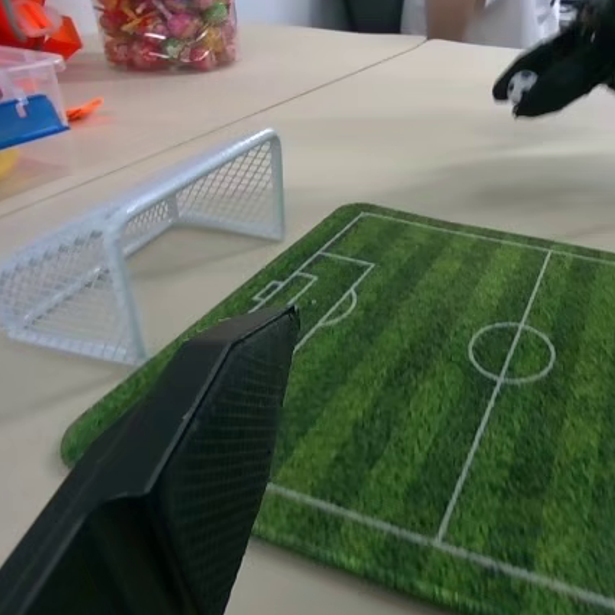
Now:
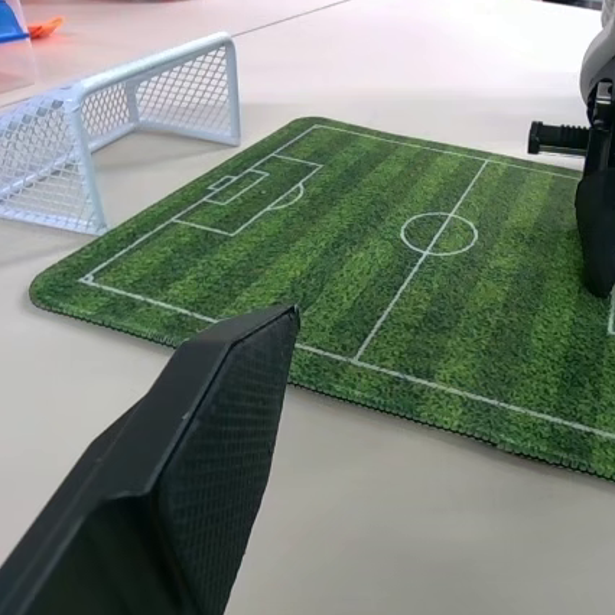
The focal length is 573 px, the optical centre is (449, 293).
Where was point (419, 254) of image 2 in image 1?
[493, 382]
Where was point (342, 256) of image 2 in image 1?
[408, 387]
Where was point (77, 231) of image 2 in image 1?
[114, 361]
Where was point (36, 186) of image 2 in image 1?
[70, 304]
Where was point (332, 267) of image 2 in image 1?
[398, 404]
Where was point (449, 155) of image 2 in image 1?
[508, 245]
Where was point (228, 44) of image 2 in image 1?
[273, 139]
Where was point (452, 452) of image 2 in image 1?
out of view
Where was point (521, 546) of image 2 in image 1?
out of view
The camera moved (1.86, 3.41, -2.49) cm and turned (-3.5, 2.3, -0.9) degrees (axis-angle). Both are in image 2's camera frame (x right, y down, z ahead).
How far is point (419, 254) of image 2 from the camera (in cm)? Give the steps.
Match in image 1: (493, 382)
Lens distortion: small
Corrected for the turn = (493, 382) rotated by (3.5, -2.3, 0.9) degrees = (469, 347)
Parallax in y = 347 - 254 = 93 px
Pixels from centre = 347 - 293 = 54 px
Depth = (focal length × move down - pixels from centre × move ahead) / parallax = (573 × 3.41 - 54 × (-2.49)) / 93 = (1953.93 - (-134.46)) / 93 = 2088.39 / 93 = 22.5 cm
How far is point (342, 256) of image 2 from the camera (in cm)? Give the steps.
Match in image 1: (408, 387)
Lens distortion: small
Corrected for the turn = (408, 387) rotated by (3.5, -2.3, 0.9) degrees = (384, 351)
Parallax in y = 351 - 256 = 95 px
Pixels from centre = 351 - 293 = 58 px
Depth = (focal length × move down - pixels from centre × move ahead) / parallax = (573 × 3.41 - 58 × (-2.49)) / 95 = (1953.93 - (-144.42)) / 95 = 2098.35 / 95 = 22.1 cm
